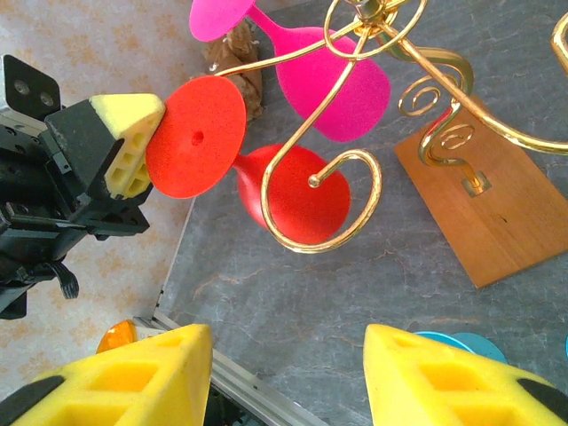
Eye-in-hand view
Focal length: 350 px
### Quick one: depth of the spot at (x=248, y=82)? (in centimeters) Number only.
63.9

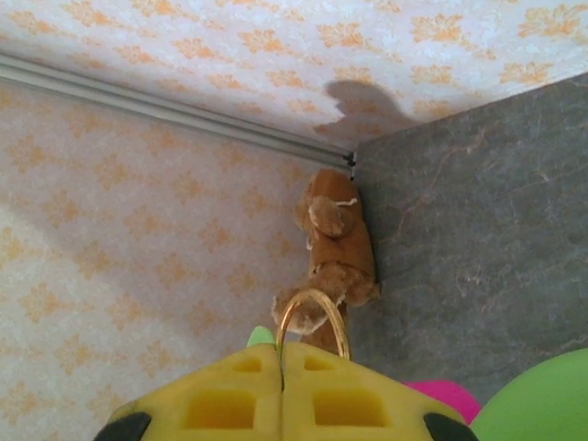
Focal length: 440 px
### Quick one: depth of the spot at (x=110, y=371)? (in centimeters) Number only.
69.3

